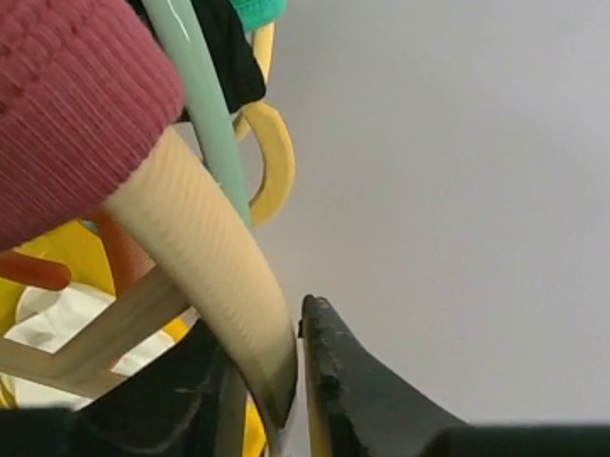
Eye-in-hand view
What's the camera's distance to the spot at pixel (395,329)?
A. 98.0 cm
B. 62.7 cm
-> B.
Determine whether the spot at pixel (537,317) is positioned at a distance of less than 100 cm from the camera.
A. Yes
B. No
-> A.
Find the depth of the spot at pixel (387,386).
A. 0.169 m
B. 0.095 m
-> B.
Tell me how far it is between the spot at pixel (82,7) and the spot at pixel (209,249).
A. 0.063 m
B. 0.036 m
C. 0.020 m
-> B.
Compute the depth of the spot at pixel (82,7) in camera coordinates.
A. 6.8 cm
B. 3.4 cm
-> A.
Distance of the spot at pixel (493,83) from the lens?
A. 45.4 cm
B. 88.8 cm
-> A.
